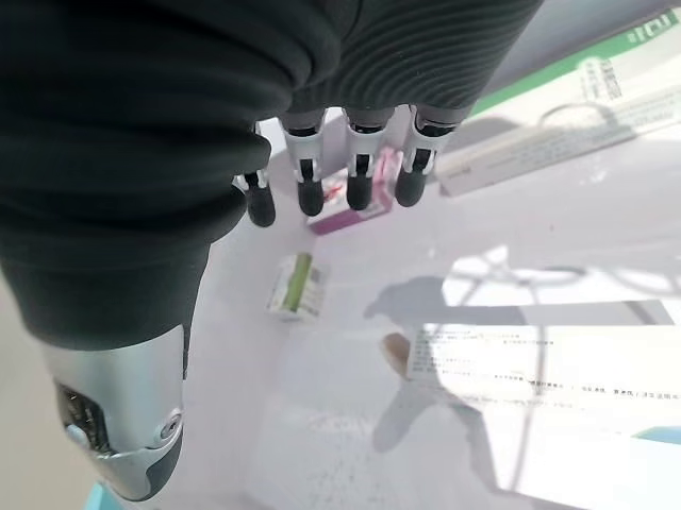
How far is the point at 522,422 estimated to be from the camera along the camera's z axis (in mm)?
197

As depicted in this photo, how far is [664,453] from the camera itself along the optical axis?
154mm

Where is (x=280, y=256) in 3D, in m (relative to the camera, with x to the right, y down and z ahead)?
(-0.063, 0.000, 0.381)

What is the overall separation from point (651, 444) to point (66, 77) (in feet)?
0.811

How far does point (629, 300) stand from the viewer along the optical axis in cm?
19.1

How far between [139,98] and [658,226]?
271 mm

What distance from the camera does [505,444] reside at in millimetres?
198

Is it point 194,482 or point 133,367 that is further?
point 194,482

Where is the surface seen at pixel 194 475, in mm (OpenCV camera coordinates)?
(-121, 188, 284)

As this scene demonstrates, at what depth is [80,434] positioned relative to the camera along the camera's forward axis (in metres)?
0.064

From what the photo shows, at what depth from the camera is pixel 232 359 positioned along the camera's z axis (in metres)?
0.326

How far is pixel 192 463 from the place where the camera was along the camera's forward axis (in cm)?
28.5

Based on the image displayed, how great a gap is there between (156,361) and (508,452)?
0.213 meters

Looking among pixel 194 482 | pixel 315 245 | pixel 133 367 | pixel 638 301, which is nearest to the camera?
pixel 133 367

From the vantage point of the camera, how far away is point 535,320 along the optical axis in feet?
0.714

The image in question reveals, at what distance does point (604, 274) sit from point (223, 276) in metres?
0.314

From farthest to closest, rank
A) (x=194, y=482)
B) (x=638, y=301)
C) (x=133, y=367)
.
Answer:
(x=194, y=482) → (x=638, y=301) → (x=133, y=367)

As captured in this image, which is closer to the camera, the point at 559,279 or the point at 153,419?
the point at 153,419

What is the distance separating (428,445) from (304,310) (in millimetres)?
173

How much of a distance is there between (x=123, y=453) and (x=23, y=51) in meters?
0.072

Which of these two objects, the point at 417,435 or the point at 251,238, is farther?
the point at 251,238

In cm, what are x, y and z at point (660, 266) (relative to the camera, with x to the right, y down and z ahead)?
(18.8, 0.5, 18.9)

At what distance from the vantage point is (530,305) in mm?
224
